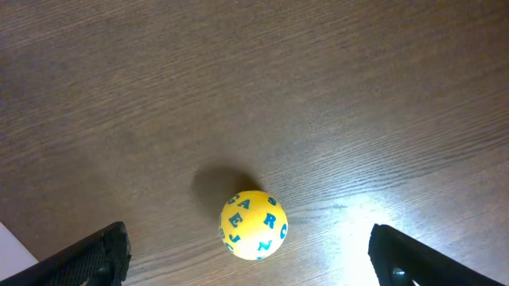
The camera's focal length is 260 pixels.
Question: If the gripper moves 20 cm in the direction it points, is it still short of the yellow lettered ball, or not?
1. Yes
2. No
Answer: 2

